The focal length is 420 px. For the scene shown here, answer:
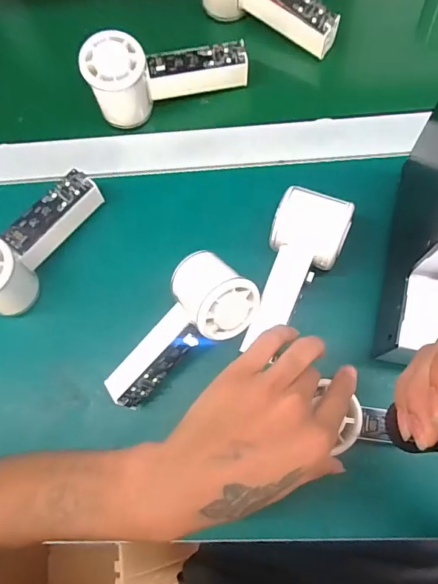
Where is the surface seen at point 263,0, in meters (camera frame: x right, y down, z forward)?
(0.045, -0.272, 0.447)

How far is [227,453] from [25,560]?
1046 millimetres

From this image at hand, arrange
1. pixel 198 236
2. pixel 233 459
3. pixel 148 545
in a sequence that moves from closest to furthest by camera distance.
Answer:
pixel 233 459
pixel 198 236
pixel 148 545

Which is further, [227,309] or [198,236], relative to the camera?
[198,236]

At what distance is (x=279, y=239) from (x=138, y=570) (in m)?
0.596

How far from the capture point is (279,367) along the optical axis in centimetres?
25.5

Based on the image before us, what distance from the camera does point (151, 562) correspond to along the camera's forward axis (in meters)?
0.639

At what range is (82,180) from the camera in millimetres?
407

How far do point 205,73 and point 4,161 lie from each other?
0.745ft

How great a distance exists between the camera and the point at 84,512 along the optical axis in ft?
0.751

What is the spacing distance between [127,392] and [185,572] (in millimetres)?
328

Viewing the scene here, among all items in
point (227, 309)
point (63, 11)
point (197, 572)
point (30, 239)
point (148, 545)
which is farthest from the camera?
point (63, 11)

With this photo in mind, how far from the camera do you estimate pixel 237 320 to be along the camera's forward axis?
345 millimetres

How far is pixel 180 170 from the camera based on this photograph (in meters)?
0.429

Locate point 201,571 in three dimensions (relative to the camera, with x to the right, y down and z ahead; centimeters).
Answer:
(-2.4, 36.3, 49.0)

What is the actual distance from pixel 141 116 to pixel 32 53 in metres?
0.628

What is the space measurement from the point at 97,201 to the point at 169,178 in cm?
7.2

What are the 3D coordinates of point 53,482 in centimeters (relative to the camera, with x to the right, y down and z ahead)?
(-10.1, 11.8, 24.5)

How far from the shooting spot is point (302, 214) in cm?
35.0

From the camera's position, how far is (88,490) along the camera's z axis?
23.3 cm

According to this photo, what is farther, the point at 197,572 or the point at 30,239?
the point at 197,572

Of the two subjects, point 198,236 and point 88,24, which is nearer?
point 198,236

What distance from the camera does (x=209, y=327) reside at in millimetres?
335
